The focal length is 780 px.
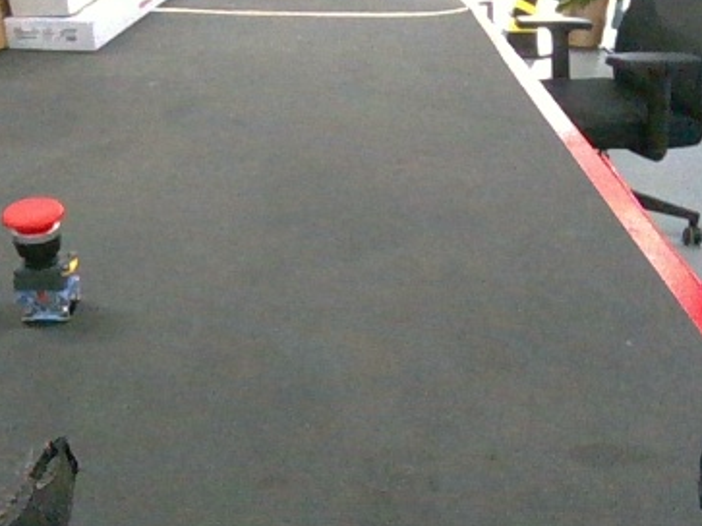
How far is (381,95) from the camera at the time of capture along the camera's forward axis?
0.995m

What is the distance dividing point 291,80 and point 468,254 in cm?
50.7

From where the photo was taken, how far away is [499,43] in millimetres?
1252

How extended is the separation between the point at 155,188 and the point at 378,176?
0.703 feet

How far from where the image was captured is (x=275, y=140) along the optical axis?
0.852 meters

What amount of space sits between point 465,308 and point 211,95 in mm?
550

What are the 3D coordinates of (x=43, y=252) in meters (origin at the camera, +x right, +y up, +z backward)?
(-0.195, 0.007, -0.485)

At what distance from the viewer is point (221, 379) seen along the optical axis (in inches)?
18.25

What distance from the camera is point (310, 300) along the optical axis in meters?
0.551

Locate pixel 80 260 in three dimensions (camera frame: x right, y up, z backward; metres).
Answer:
(-0.207, 0.002, -0.588)

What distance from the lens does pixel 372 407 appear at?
448 mm

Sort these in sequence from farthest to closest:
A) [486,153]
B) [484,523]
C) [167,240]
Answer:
[486,153]
[167,240]
[484,523]

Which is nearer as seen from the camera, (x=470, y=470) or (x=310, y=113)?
(x=470, y=470)

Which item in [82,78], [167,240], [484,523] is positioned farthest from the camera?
[82,78]

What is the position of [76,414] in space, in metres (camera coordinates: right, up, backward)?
(-0.154, -0.086, -0.428)

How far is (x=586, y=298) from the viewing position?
0.572m

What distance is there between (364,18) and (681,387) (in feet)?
3.455

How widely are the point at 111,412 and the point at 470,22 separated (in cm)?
112.6

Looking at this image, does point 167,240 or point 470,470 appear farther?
point 167,240

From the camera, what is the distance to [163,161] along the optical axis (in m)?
0.784

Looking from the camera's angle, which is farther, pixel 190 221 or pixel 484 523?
pixel 190 221

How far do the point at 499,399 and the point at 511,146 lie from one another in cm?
45.6

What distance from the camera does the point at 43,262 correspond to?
0.490 meters
